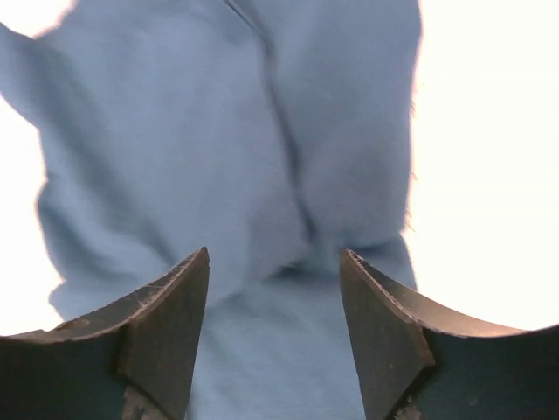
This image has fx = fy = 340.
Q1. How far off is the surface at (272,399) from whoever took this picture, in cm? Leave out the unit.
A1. 19.3

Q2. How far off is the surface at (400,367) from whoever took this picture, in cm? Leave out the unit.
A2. 7.8

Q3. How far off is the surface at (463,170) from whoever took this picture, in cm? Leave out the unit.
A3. 17.3

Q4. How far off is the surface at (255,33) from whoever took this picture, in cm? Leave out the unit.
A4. 20.6

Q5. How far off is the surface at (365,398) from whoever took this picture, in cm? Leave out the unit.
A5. 10.8

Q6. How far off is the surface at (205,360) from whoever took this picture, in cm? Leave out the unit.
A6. 20.5

